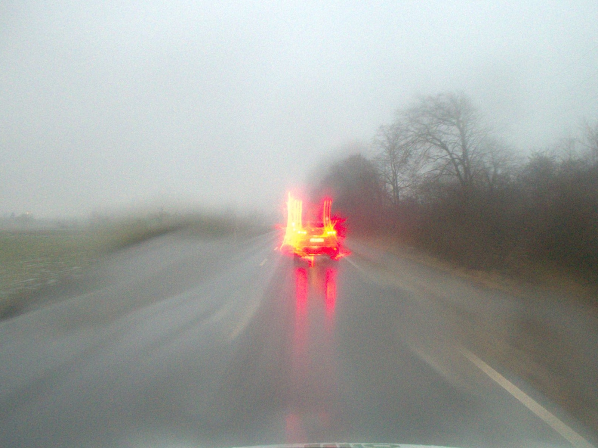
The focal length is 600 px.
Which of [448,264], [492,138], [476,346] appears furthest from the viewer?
[492,138]

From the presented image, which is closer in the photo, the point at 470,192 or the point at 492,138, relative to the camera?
the point at 470,192

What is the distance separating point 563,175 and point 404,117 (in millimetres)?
24282

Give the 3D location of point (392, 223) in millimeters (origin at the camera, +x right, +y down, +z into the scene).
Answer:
(7476, -76, 47749)

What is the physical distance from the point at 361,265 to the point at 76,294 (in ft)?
32.2

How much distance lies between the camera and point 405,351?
715cm

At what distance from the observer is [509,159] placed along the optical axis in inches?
1450

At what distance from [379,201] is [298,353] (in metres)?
50.6

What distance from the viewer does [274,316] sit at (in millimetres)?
9987

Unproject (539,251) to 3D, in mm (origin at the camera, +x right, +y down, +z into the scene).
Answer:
(6800, 746, 16802)

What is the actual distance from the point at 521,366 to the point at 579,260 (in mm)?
8845

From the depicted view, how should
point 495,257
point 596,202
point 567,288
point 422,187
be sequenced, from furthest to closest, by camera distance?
point 422,187 > point 495,257 > point 596,202 > point 567,288

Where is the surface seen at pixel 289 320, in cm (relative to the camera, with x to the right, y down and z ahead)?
(-16, 145, 948)

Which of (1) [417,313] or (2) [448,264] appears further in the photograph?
(2) [448,264]

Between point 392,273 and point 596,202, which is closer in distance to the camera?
point 596,202

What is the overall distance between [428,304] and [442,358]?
17.1 feet

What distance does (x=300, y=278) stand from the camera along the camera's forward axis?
2216cm

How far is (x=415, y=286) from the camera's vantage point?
50.2 ft

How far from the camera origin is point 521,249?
1923cm

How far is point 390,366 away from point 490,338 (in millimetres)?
3018

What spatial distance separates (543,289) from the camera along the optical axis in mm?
15422

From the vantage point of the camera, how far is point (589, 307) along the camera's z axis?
41.8ft

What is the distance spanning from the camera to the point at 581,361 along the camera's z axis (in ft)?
24.9
